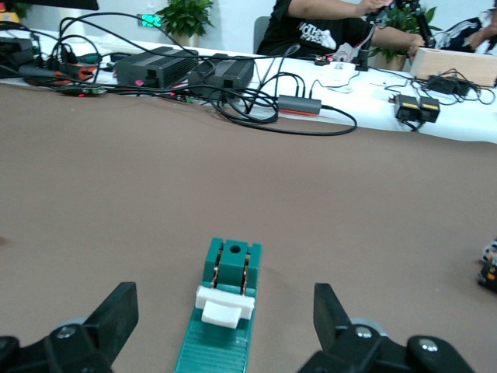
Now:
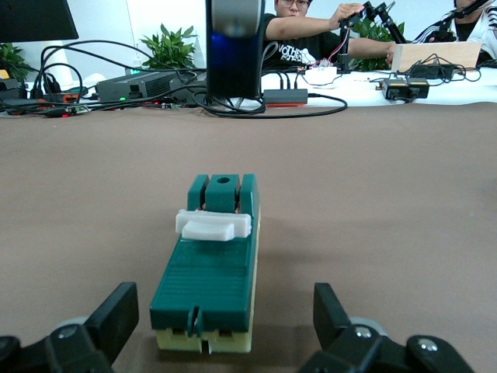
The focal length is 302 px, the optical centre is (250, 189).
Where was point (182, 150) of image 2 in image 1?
[195, 166]
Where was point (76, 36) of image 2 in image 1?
[96, 8]
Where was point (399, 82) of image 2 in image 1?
[411, 103]
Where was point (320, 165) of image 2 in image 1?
[319, 208]
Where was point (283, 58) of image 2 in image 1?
[302, 37]
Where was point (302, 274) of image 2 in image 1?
[288, 336]
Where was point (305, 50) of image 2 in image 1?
[327, 31]
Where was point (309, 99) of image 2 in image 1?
[321, 111]
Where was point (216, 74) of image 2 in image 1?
moved
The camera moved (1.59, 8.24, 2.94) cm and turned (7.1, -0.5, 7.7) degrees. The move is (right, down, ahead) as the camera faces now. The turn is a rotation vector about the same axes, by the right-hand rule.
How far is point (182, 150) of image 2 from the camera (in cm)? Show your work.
Match in image 1: (195, 166)
Lens distortion: small
Without the rotation = (195, 166) rotated by (-7.1, 0.5, -7.7) degrees = (198, 211)
Disparity in y = 211 - 150 = 61 px
Pixels from centre = 211 - 189 = 22 px
Depth = (focal length · move down - pixels from centre · move ahead) / disparity = (302 · 8.24 - 22 · 2.94) / 61 = (2488.48 - 64.68) / 61 = 2423.8 / 61 = 39.7 cm
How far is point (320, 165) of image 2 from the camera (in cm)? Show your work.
Match in image 1: (319, 208)
Lens distortion: small
Without the rotation = (319, 208) rotated by (-7.1, 0.5, -7.7) degrees = (327, 236)
Disparity in y = 236 - 165 = 71 px
Pixels from centre = 236 - 189 = 47 px
Depth = (focal length · move down - pixels from centre · move ahead) / disparity = (302 · 8.24 - 47 · 2.94) / 71 = (2488.48 - 138.18) / 71 = 2350.3 / 71 = 33.1 cm
